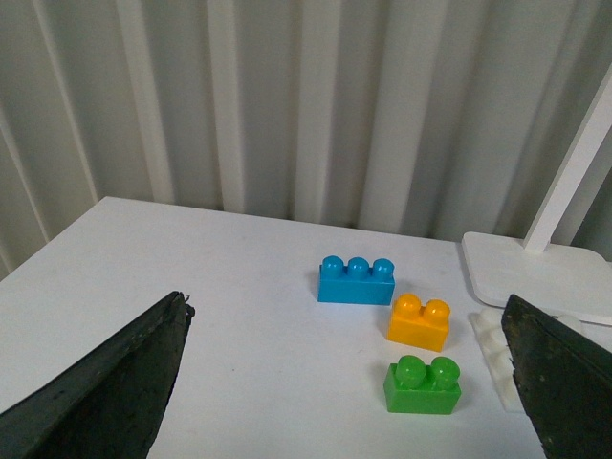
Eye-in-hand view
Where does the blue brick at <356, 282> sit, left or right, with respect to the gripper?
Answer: right
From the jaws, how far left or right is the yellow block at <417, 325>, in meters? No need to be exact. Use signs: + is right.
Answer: 0.12
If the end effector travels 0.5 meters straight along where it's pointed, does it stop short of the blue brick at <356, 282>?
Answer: no
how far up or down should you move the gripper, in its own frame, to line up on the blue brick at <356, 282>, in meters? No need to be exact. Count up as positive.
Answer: -0.23
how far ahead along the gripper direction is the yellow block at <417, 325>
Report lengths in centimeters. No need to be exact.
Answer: 25
